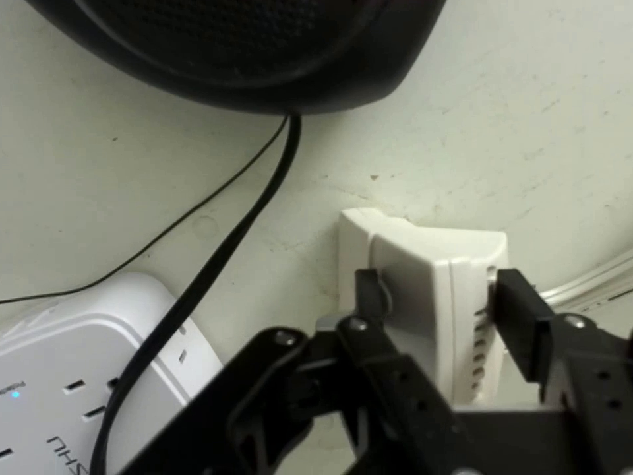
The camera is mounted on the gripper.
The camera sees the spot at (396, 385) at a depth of 0.09 meters.
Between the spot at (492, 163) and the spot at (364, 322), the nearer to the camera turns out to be the spot at (364, 322).
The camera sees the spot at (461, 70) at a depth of 0.19 meters.
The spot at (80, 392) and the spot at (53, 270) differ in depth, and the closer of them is the spot at (80, 392).
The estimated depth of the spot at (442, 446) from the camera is 0.07 meters.
